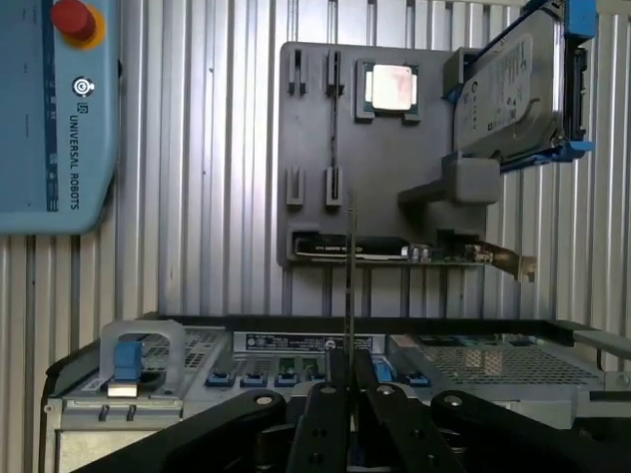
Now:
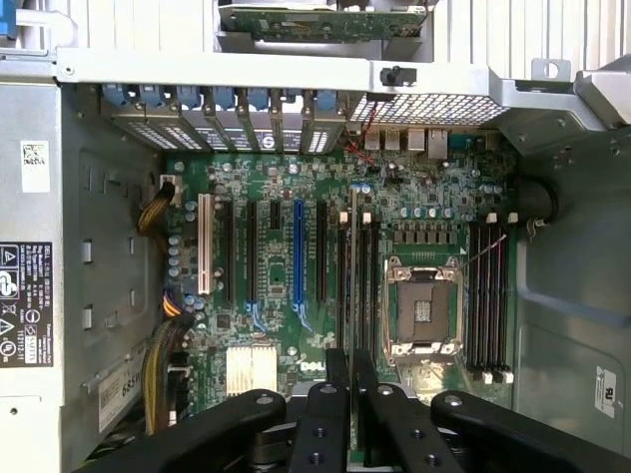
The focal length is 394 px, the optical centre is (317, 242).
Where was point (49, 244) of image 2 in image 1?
out of view
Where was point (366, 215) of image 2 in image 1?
hidden
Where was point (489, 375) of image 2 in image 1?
out of view
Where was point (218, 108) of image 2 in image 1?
hidden
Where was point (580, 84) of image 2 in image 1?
out of view
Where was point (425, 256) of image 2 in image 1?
hidden
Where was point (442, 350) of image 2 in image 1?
out of view
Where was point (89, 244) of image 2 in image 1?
out of view
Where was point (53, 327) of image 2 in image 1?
out of view
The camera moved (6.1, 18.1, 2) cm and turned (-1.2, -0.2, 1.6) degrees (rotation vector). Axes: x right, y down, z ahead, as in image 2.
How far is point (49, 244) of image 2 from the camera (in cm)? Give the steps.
Match in image 1: out of view, so can't triangulate
Depth ≈ 19.9 cm
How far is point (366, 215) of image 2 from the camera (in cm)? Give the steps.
Match in image 1: hidden, so can't triangulate
Depth ≈ 34.2 cm
